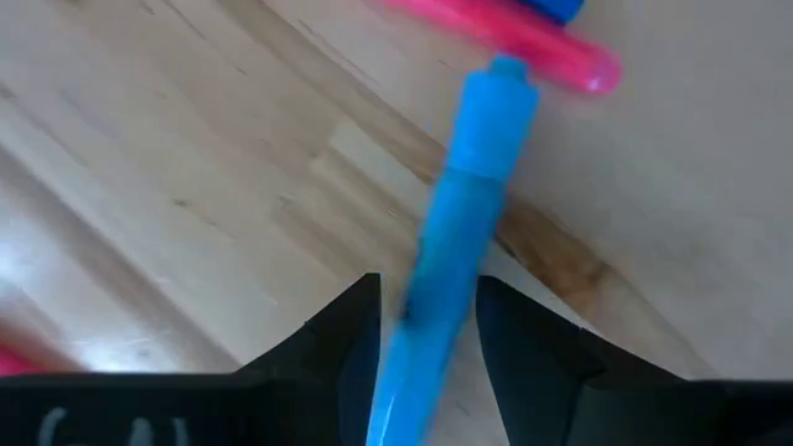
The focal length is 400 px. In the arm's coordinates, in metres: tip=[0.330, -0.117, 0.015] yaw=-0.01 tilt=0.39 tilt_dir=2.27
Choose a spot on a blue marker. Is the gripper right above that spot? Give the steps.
Blue marker: pixel (499, 94)
Going straight down, the gripper lands at: (436, 296)
Error right in the image: about 0.016 m
Error up in the image: about 0.052 m
Image right, in the arm's axes = (cos(yaw), sin(yaw)) = (cos(-0.01), sin(-0.01)) = (1.000, -0.010)
Image up, in the arm's axes = (-sin(yaw), cos(yaw)) = (0.010, 1.000)
Move = error right * image right + error up * image up = 0.016 * (1.000, -0.010) + 0.052 * (0.010, 1.000) = (0.017, 0.052) m
Goal = tip + move = (0.330, -0.117) + (0.017, 0.052) = (0.347, -0.065) m
Length of the move = sqrt(0.017^2 + 0.052^2) = 0.055 m
Lined up (within 0.02 m)? 0.055 >= 0.02, so no
